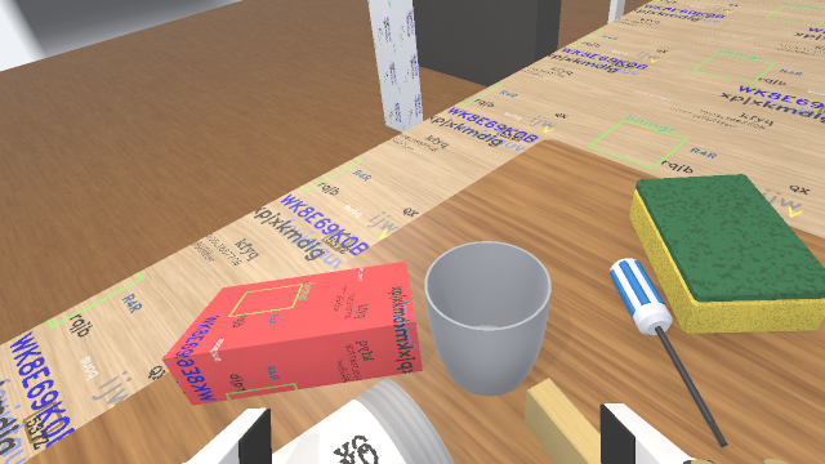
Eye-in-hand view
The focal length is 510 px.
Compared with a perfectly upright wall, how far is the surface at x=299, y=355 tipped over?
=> 0 degrees.
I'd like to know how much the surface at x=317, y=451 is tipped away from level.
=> 12 degrees.
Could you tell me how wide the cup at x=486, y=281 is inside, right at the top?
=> 0.053 m.
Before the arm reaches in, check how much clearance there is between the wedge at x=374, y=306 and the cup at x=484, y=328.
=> 0.006 m.
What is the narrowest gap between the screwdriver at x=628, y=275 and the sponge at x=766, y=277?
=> 0.006 m.
